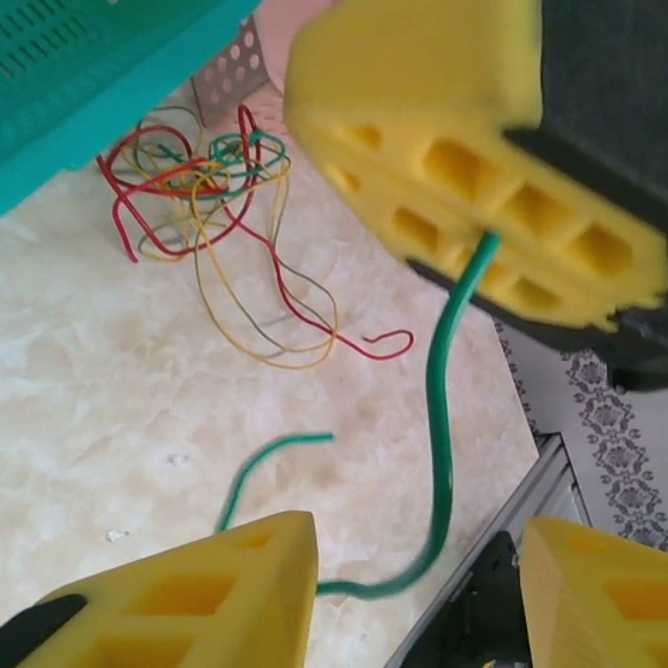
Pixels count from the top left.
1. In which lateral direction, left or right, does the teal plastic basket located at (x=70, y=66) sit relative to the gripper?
Left.
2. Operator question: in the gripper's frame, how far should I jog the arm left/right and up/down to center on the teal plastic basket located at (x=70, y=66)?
Left 0.203 meters / up 0.073 meters.
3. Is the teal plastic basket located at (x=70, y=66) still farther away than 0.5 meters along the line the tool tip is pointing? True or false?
False.
